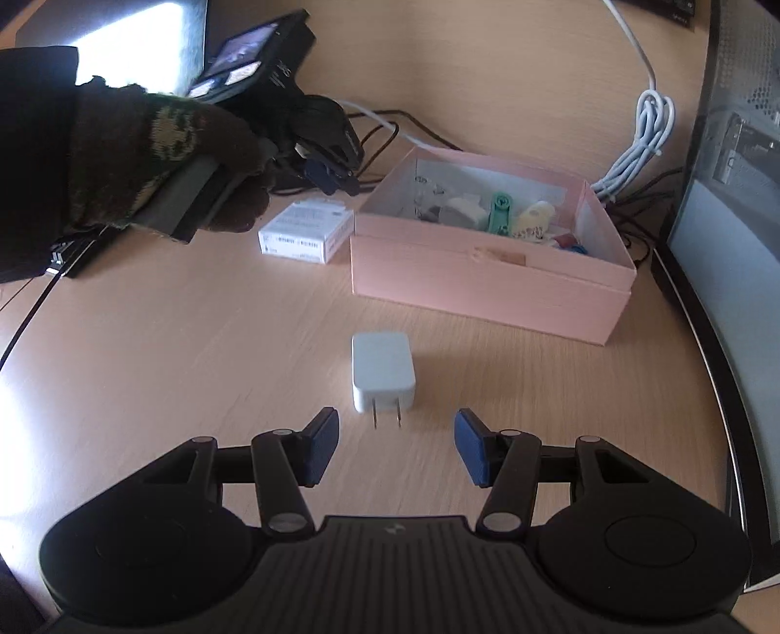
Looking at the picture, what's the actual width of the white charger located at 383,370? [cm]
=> 3.5 cm
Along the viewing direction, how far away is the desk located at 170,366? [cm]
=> 22.6 cm
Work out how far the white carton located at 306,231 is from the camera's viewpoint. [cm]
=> 31.1 cm
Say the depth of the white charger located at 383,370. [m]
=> 0.201 m
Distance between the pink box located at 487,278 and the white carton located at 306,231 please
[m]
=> 0.167 m
